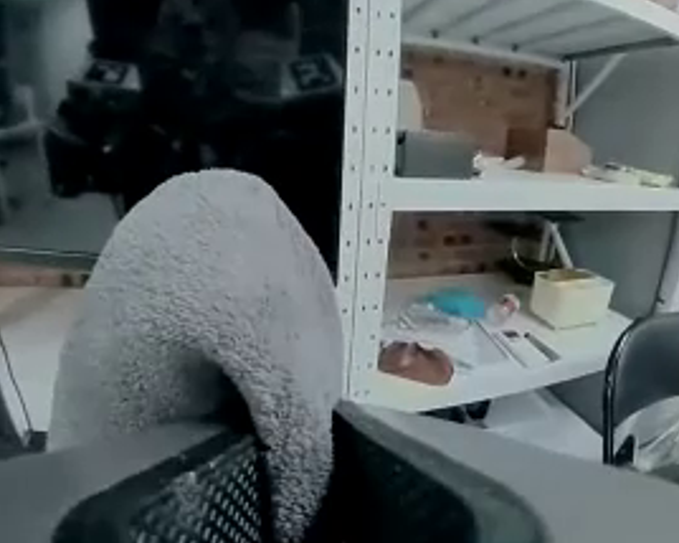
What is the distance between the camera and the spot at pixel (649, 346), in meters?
0.746m
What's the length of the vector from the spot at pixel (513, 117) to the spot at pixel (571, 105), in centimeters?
24.9cm
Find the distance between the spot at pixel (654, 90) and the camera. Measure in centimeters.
98.1cm
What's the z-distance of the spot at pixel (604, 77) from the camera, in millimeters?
1139mm
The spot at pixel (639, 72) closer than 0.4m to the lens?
No
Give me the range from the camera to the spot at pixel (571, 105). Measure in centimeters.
131.3cm
